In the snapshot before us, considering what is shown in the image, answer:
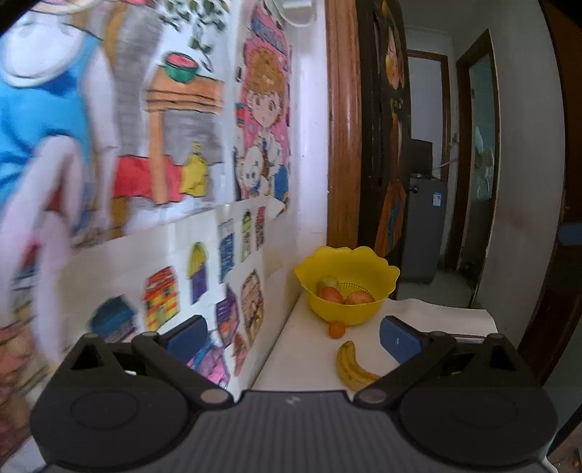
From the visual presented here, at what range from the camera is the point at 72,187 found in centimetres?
10.9

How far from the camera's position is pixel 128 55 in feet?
0.390

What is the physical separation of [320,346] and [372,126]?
0.671 meters

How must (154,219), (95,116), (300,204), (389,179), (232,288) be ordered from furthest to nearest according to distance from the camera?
1. (389,179)
2. (300,204)
3. (232,288)
4. (154,219)
5. (95,116)

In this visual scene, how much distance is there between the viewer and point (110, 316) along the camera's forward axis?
0.462 ft

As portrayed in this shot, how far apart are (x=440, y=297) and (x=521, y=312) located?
2.993 ft

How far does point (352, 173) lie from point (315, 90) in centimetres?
21.7

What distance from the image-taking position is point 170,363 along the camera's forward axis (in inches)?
2.78

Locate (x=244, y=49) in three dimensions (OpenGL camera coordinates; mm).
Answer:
(-63, 257, -269)

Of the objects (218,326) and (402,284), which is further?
(402,284)

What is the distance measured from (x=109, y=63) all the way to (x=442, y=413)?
0.224 meters

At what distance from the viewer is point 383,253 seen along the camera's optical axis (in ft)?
3.763

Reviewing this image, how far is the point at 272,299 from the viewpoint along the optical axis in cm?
48.2

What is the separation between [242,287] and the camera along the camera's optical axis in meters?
0.351

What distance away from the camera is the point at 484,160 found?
185.8 cm

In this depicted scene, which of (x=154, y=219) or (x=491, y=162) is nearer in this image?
(x=154, y=219)

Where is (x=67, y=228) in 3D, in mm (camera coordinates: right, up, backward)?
(-124, 13, -109)

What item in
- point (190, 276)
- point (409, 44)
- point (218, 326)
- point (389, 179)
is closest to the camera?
point (190, 276)

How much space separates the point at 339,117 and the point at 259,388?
0.571 m

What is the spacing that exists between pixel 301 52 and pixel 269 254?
0.474m

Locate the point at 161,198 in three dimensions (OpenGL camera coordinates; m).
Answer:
(-0.102, 0.041, -0.188)

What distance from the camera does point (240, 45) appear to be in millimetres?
257

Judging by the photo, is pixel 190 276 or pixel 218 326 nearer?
pixel 190 276
